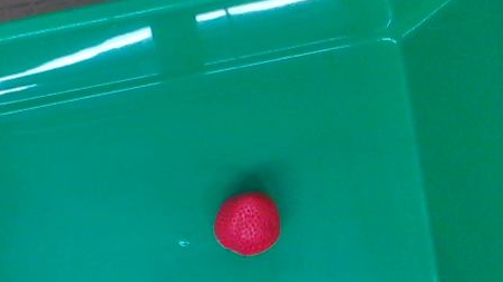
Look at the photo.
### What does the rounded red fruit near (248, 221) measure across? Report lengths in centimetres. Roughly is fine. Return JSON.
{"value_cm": 5}

